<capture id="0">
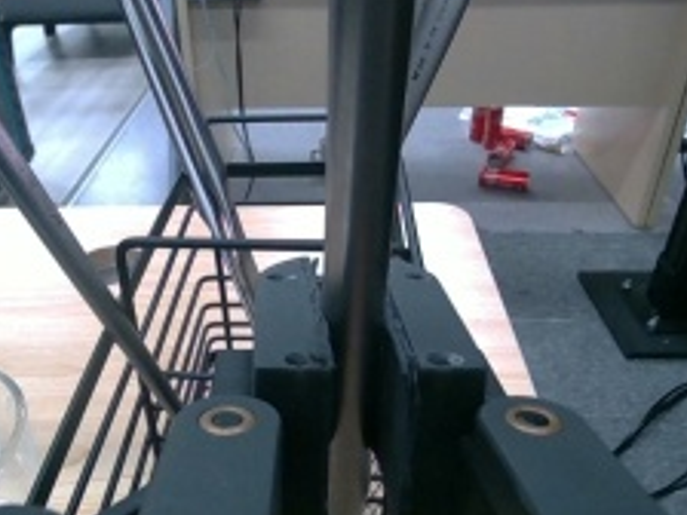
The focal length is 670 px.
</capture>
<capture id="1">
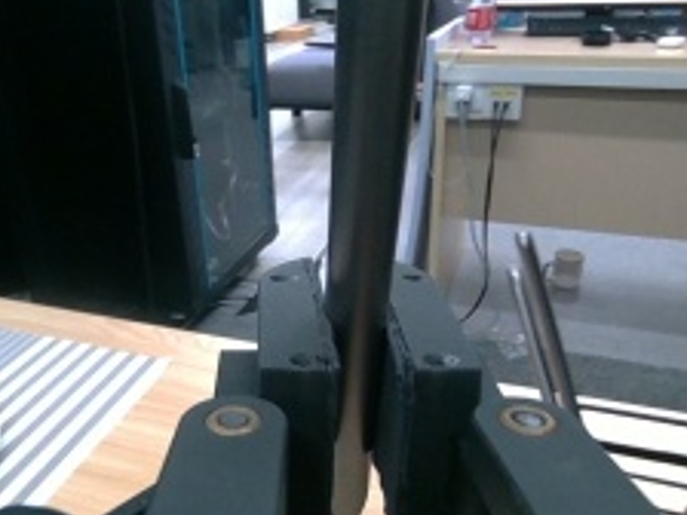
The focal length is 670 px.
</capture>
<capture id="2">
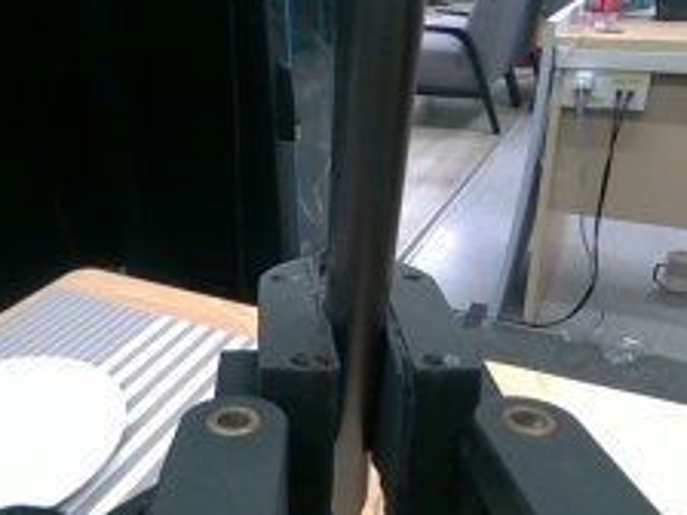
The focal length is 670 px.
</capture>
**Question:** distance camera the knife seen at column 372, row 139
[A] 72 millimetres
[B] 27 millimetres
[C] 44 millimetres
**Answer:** [A]

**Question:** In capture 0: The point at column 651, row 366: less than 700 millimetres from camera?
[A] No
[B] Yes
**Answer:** [A]

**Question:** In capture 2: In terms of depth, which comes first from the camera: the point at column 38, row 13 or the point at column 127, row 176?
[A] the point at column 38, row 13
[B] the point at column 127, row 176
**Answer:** [A]

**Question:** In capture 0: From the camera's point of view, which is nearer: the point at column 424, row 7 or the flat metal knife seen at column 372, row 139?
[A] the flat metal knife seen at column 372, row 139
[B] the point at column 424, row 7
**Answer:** [A]

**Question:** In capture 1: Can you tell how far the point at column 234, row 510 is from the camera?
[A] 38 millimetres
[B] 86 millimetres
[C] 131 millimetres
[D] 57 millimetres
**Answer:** [D]

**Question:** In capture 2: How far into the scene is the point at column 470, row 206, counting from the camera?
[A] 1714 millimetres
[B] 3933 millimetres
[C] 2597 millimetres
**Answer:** [C]

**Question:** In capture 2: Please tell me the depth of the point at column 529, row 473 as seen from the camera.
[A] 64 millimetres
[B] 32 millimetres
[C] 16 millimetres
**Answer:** [A]

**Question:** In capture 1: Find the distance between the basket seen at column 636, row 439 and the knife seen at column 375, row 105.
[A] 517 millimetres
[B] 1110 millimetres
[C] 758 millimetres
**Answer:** [A]

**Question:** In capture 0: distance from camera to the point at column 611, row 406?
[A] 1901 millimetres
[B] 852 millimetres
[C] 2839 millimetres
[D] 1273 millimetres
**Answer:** [D]

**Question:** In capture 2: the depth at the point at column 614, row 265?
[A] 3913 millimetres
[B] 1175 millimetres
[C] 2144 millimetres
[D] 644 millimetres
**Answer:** [C]

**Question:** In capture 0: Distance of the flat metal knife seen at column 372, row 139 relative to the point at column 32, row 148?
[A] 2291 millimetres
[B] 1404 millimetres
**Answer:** [A]

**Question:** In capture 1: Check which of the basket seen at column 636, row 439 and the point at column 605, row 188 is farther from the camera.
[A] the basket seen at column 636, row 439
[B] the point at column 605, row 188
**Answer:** [B]

